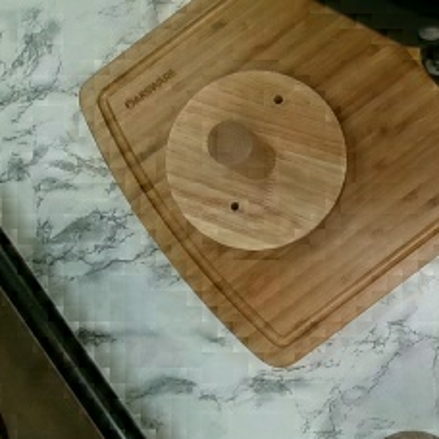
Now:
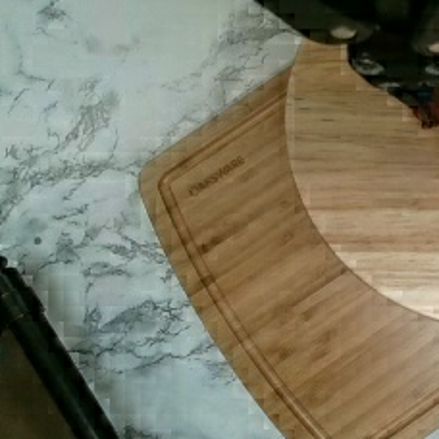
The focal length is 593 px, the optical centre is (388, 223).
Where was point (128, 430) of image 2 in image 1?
[81, 331]
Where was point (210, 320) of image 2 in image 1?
[151, 223]
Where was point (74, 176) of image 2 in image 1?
[21, 99]
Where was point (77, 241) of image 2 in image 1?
[27, 160]
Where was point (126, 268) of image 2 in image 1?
[73, 182]
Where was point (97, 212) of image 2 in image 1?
[44, 132]
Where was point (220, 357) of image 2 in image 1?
[163, 258]
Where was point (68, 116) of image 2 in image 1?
[13, 45]
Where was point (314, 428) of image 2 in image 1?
[252, 316]
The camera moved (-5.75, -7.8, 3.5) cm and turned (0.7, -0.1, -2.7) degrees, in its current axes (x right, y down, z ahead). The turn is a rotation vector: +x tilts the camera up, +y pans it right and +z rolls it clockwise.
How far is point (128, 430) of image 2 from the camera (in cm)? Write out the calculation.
In image 1: (81, 331)
Lens distortion: small
Corrected for the turn = (81, 331) rotated by (-0.7, 0.1, 2.7) degrees = (77, 324)
Disparity in y = 324 - 430 = -106 px
Pixels from centre = 324 - 223 = 101 px
Depth = (focal length · move down - pixels from centre · move ahead) / disparity = (593 · (-7.8) - 101 · 3.5) / (-106) = (-4625.4 - 353.5) / (-106) = -4978.9 / (-106) = 47.0 cm
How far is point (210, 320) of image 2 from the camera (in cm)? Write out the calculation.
In image 1: (151, 223)
Lens distortion: small
Corrected for the turn = (151, 223) rotated by (-0.7, 0.1, 2.7) degrees = (152, 219)
Disparity in y = 219 - 320 = -101 px
Pixels from centre = 219 - 223 = -4 px
Depth = (focal length · move down - pixels from centre · move ahead) / disparity = (593 · (-7.8) - (-4) · 3.5) / (-101) = (-4625.4 - (-14)) / (-101) = -4611.4 / (-101) = 45.7 cm
